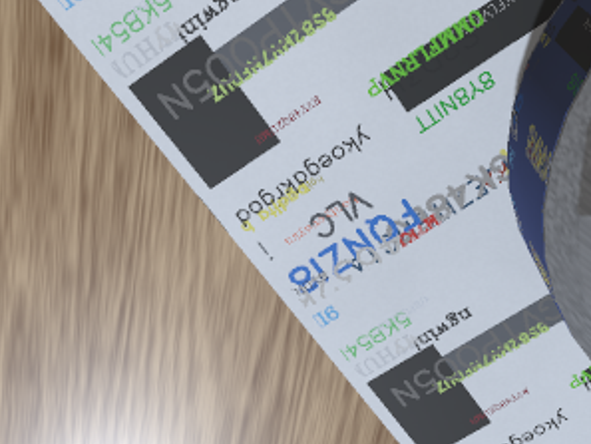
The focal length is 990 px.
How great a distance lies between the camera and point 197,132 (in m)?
0.169

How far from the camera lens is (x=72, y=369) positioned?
20.0 cm

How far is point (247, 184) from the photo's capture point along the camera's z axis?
0.173 m

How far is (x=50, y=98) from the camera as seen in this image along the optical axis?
0.583 feet

